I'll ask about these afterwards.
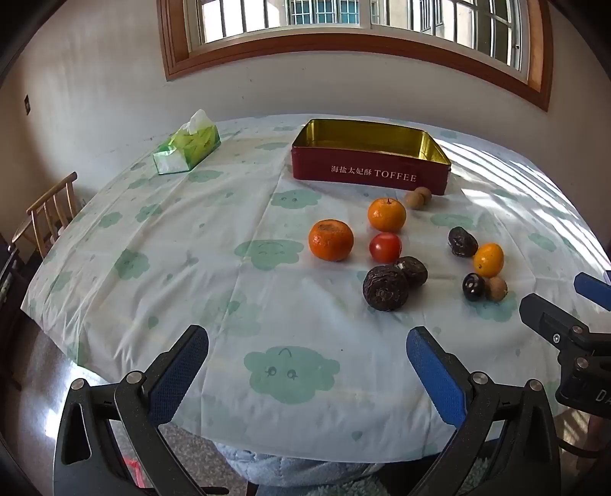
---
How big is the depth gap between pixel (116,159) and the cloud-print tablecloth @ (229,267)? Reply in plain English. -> Close to 69.6 centimetres.
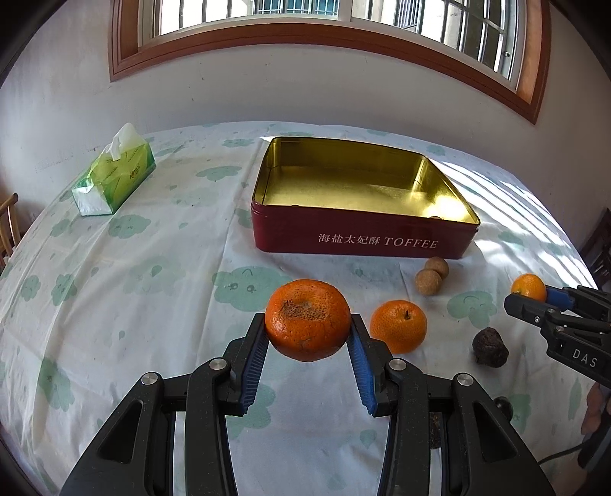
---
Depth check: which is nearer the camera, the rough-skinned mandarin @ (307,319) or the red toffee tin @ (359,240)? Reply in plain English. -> The rough-skinned mandarin.
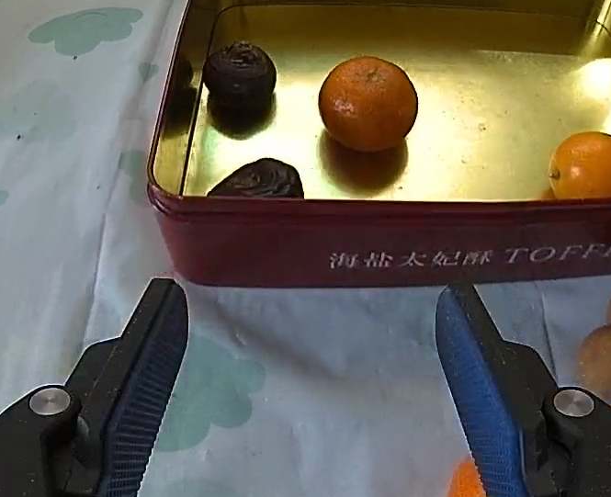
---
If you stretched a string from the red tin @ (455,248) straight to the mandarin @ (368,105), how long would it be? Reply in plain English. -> About 7.2 centimetres.
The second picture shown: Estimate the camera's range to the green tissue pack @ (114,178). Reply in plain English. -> That's 23.5 centimetres.
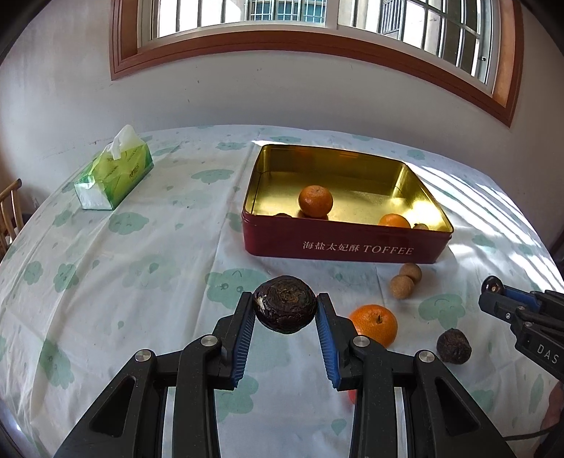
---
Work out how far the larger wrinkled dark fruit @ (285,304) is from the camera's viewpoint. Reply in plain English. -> About 10.4 centimetres from the camera.
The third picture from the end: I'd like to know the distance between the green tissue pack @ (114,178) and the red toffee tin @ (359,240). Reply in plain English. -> I'd say 33.5 centimetres.
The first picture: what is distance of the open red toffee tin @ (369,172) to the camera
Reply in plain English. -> It's about 30.0 centimetres away.
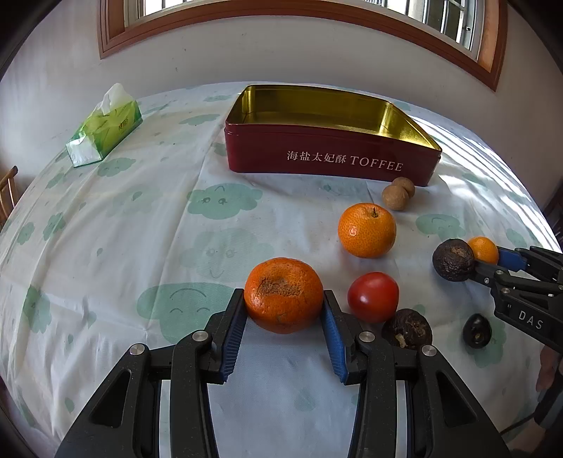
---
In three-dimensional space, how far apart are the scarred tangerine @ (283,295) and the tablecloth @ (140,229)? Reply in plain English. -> About 14.0 centimetres, straight-line.
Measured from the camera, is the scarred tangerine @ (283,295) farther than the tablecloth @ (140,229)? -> no
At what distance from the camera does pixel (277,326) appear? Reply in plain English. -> 9.9 centimetres, roughly.
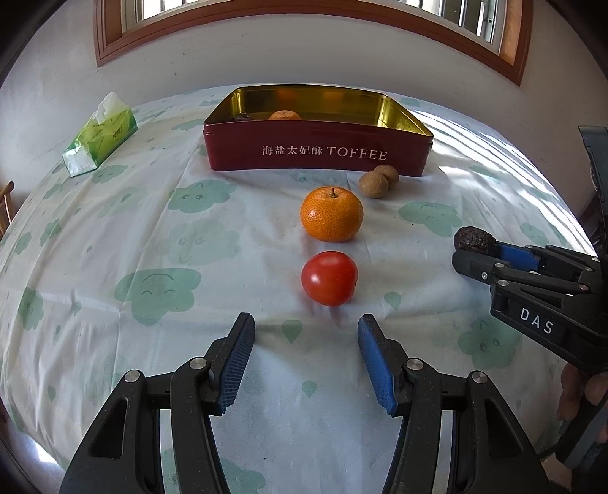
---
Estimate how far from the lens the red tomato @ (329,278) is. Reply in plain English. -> The red tomato @ (329,278) sits about 12.0 centimetres away.
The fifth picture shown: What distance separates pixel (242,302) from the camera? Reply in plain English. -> Its depth is about 10.6 centimetres.
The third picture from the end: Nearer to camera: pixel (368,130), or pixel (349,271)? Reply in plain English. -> Going with pixel (349,271).
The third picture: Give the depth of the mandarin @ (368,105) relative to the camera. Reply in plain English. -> I'd estimate 22.1 centimetres.
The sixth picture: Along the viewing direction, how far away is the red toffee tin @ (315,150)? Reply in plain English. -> Roughly 20.5 centimetres from the viewpoint.
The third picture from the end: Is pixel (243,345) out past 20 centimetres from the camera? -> no
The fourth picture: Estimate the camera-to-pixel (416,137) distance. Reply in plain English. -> I'd say 61.7 centimetres.
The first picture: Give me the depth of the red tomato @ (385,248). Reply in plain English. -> Its depth is about 20.5 centimetres.
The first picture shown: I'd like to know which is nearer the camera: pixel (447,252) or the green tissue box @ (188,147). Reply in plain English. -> Going with pixel (447,252).
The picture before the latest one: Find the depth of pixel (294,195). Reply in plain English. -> 18.6 centimetres or so.
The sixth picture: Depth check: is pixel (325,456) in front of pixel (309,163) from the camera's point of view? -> yes
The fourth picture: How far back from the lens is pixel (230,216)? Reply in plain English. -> 26.9 centimetres.
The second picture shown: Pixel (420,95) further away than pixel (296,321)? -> yes
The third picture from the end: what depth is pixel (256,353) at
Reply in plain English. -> Close to 15.3 centimetres.
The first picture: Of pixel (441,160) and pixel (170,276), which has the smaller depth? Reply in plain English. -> Pixel (170,276) is in front.
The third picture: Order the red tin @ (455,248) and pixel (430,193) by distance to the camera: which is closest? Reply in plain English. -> The red tin @ (455,248) is nearer.
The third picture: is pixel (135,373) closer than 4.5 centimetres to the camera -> no
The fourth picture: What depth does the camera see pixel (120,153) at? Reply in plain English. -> Estimated at 27.9 centimetres.
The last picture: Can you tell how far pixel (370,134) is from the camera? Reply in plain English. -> Approximately 19.2 centimetres.
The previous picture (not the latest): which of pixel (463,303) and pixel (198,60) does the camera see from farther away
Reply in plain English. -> It would be pixel (198,60).
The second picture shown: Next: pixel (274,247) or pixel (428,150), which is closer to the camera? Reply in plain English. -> Pixel (274,247), it seems.
